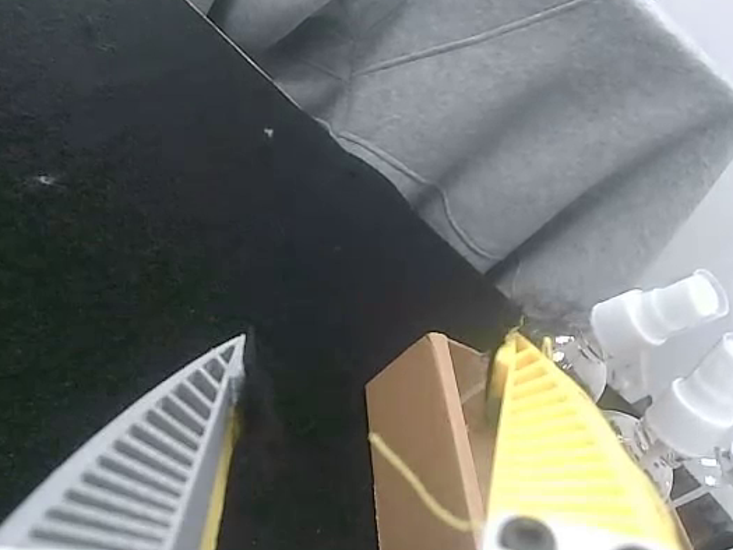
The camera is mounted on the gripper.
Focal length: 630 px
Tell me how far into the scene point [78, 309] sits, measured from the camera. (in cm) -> 24.3
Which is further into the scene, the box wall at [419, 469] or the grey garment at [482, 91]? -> grey garment
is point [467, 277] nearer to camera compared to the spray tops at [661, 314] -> no
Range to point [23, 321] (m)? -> 0.225
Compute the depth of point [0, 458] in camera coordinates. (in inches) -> 7.6
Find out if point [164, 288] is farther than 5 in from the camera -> yes
